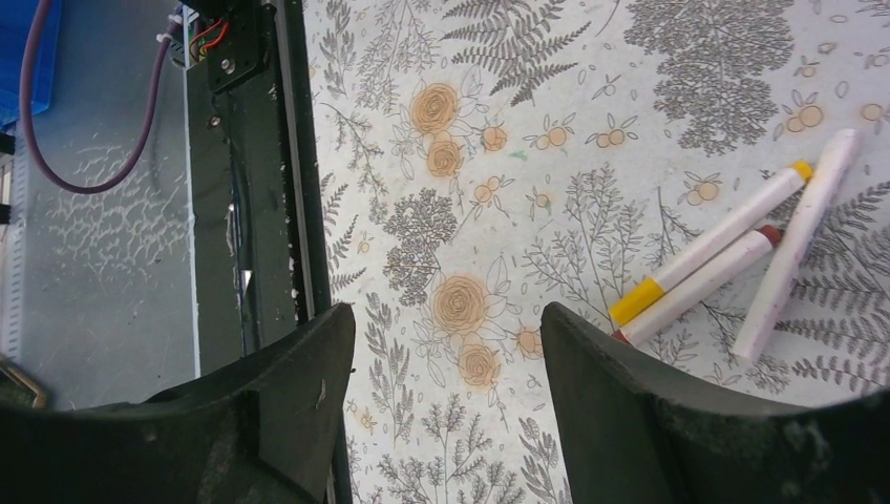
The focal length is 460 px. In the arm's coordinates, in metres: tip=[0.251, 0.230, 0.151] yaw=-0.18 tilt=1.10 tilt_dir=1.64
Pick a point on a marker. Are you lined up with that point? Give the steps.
Marker: at (842, 149)
Going straight down, the gripper lands at: (555, 322)
Offset right in the image ≈ 0.148 m
Offset up in the image ≈ 0.081 m
Image right, in the arm's axes = (cos(yaw), sin(yaw)) = (cos(-0.18), sin(-0.18)) = (0.984, -0.179)
Image up, in the arm's axes = (-sin(yaw), cos(yaw)) = (0.179, 0.984)
Move = offset right × image right + offset up × image up = 0.148 × (0.984, -0.179) + 0.081 × (0.179, 0.984) = (0.160, 0.053) m
Goal = tip + move = (0.251, 0.230) + (0.160, 0.053) = (0.411, 0.283) m
Distance to move = √(0.160² + 0.053²) = 0.169 m
Lined up (within 0.02 m)? 0.169 ≥ 0.02, so no
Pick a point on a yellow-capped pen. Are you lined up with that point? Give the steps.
Yellow-capped pen: at (792, 177)
Going straight down, the gripper lands at: (555, 322)
Offset right in the image ≈ 0.127 m
Offset up in the image ≈ 0.069 m
Image right, in the arm's axes = (cos(yaw), sin(yaw)) = (cos(-0.18), sin(-0.18)) = (0.984, -0.179)
Image up, in the arm's axes = (-sin(yaw), cos(yaw)) = (0.179, 0.984)
Move = offset right × image right + offset up × image up = 0.127 × (0.984, -0.179) + 0.069 × (0.179, 0.984) = (0.137, 0.045) m
Goal = tip + move = (0.251, 0.230) + (0.137, 0.045) = (0.388, 0.275) m
Distance to move = √(0.137² + 0.045²) = 0.144 m
Lined up (within 0.02 m)? 0.144 ≥ 0.02, so no
